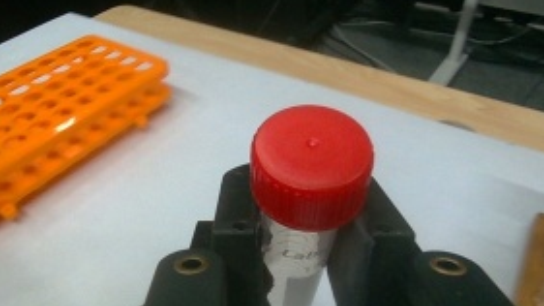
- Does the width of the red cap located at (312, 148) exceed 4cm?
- no
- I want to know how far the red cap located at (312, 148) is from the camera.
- Roughly 6.6cm from the viewpoint.
